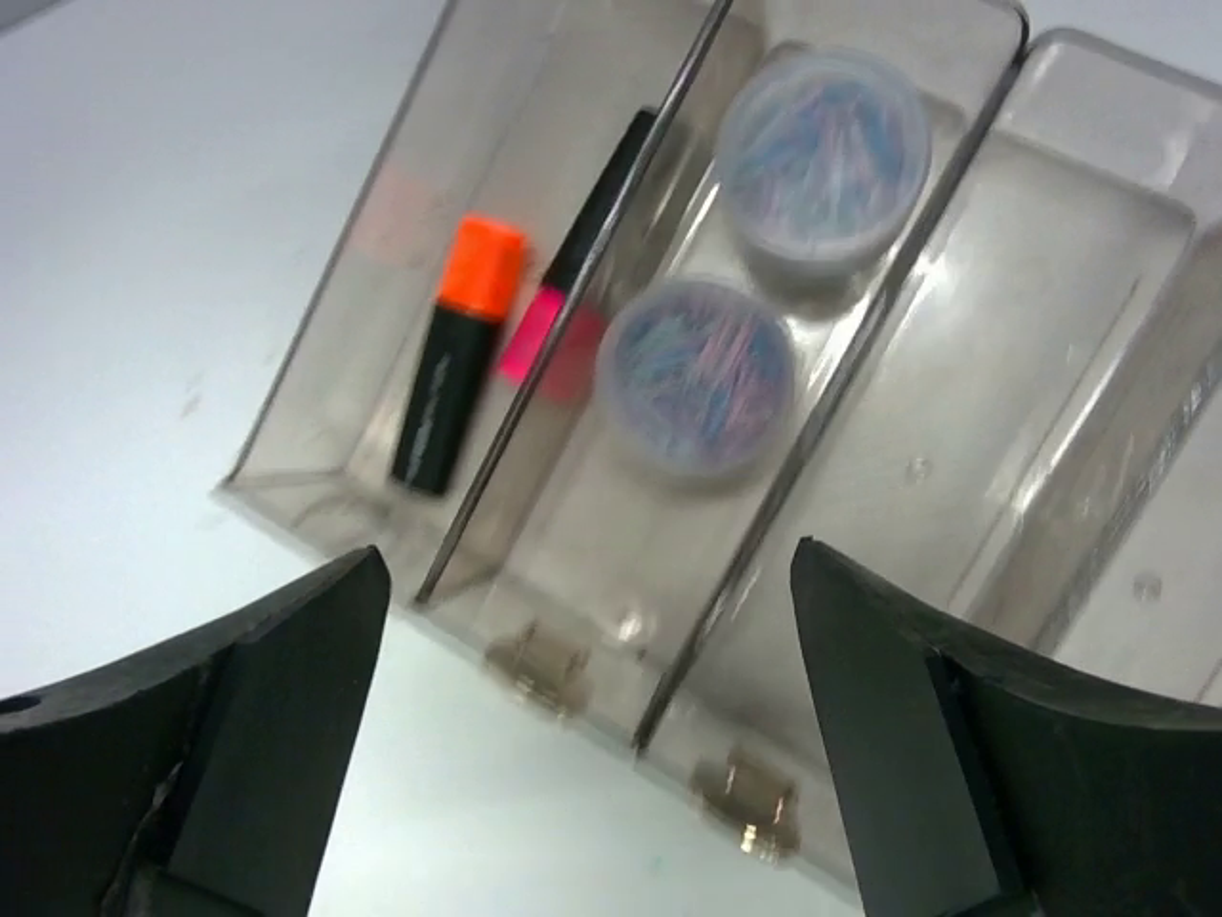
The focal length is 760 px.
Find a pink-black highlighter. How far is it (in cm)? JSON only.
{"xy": [566, 383], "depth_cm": 27.4}
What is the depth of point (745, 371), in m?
0.22
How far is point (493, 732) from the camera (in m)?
0.30
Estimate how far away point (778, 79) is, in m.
0.21
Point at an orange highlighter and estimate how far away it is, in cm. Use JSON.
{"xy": [482, 277], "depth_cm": 27.3}
